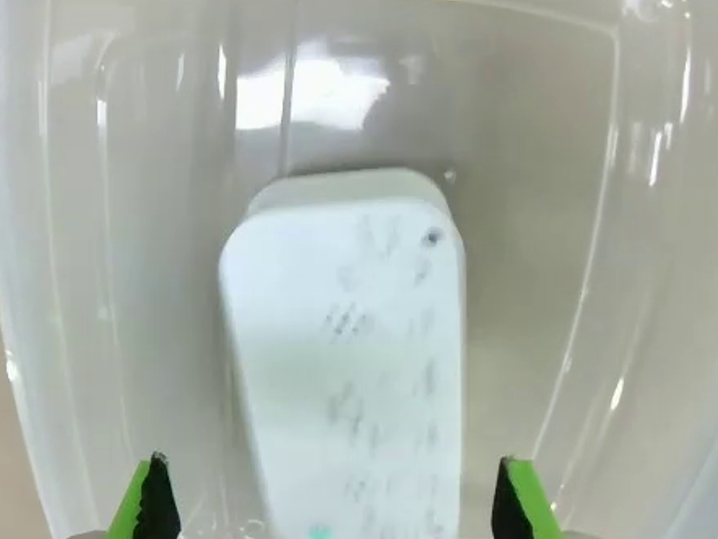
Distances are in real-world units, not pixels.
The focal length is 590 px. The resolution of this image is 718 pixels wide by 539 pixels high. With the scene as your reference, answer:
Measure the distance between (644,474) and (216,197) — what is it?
22.7 cm

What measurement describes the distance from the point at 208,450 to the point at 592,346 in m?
0.17

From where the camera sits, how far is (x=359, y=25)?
0.19m

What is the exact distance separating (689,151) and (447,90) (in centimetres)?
9.3

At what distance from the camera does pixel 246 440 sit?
0.25 m

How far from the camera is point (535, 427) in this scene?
0.24 metres

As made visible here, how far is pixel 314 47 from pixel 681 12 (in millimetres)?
132

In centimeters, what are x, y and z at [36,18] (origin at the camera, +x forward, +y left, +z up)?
(10.1, 6.5, 5.3)

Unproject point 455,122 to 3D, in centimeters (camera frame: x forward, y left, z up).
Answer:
(20.0, -3.4, 5.1)

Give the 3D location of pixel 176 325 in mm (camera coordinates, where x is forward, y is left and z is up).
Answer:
(237, 76, -23)

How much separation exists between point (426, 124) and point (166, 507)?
0.15 m

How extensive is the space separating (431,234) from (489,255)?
7.4cm

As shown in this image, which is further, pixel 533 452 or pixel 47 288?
pixel 533 452

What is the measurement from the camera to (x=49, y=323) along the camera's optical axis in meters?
0.13

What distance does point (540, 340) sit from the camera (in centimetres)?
22.7

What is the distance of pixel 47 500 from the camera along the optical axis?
13.9 centimetres

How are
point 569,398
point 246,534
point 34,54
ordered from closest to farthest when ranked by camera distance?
point 34,54 < point 569,398 < point 246,534

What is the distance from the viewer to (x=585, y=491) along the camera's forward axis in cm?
25.2

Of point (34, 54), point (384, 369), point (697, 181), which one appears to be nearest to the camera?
point (34, 54)

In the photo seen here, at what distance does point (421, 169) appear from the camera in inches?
8.13

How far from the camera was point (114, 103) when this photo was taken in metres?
0.20

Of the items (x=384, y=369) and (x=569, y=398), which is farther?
(x=569, y=398)

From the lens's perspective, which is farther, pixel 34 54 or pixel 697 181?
pixel 697 181
